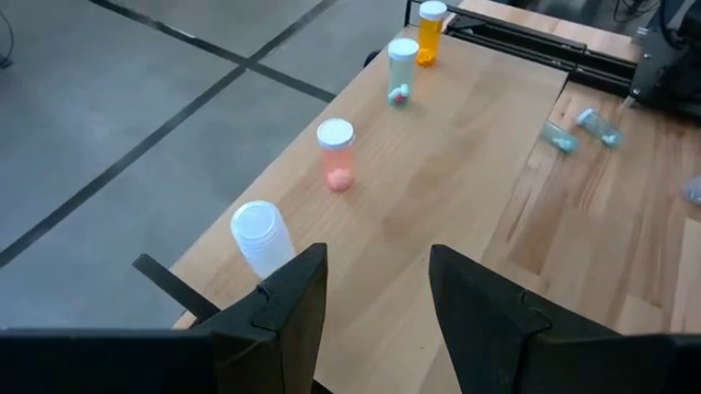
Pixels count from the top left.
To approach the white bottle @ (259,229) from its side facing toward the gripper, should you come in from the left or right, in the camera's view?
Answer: Right
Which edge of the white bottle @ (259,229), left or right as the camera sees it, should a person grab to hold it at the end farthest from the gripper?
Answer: Left
